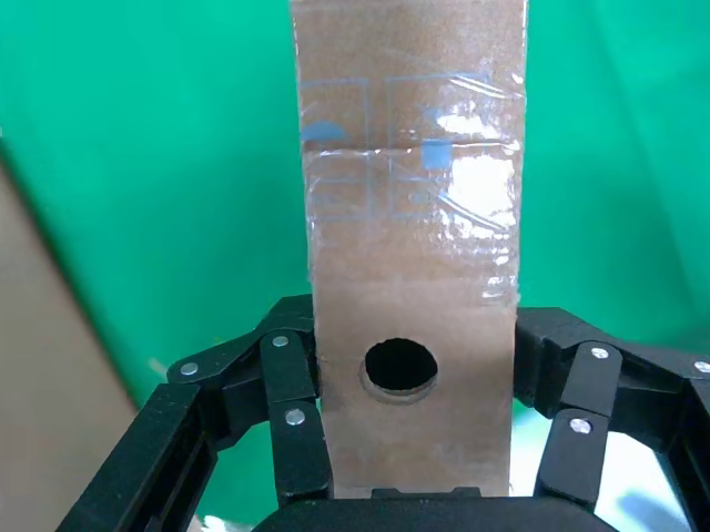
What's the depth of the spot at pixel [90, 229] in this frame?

The depth is 430 millimetres.

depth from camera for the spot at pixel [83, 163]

It's about 422 millimetres away.

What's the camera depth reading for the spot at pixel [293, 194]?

Somewhere near 457 millimetres.

